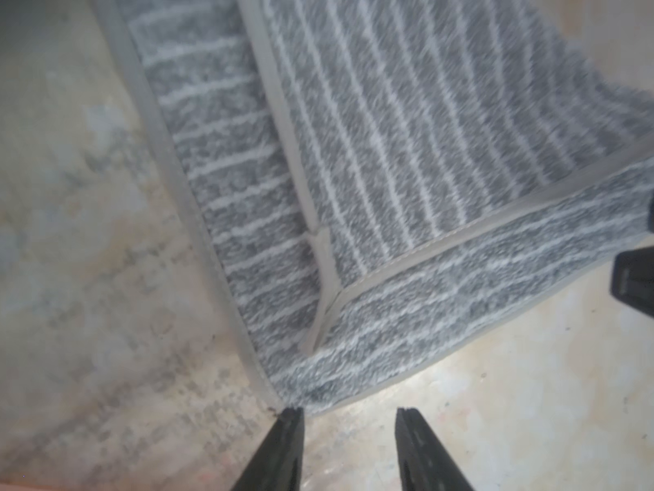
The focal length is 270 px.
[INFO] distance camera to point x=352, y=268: 113 mm
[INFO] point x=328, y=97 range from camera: 104 mm
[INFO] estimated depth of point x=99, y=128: 100 mm
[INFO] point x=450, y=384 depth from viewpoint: 139 mm
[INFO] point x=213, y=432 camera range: 118 mm
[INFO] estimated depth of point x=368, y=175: 108 mm
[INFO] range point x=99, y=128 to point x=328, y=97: 81 mm
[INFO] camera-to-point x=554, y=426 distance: 157 mm
